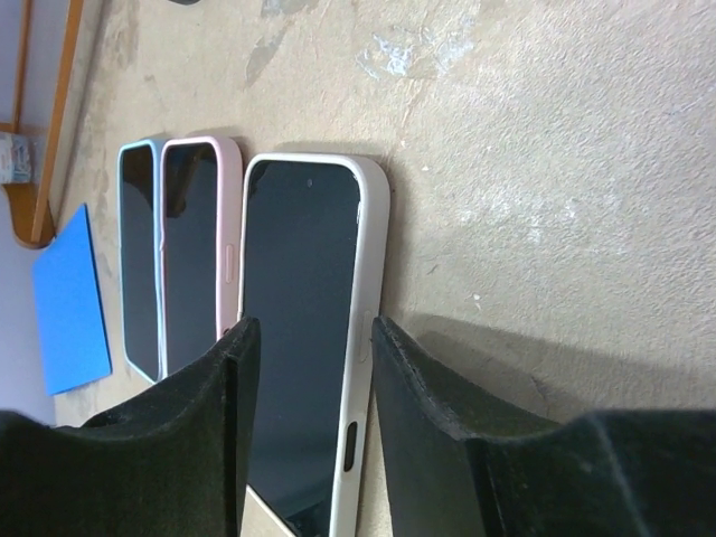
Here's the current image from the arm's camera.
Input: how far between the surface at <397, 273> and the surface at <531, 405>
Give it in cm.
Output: approximately 5.5 cm
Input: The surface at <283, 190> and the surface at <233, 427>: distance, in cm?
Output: approximately 10.4 cm
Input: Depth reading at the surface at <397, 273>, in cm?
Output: approximately 15.7 cm
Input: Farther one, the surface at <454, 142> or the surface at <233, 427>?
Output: the surface at <454, 142>
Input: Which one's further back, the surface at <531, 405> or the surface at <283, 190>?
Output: the surface at <283, 190>
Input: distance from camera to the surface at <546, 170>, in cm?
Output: approximately 12.0 cm
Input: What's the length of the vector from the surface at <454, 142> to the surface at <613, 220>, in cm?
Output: approximately 4.7 cm
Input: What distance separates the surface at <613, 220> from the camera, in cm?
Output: approximately 11.0 cm
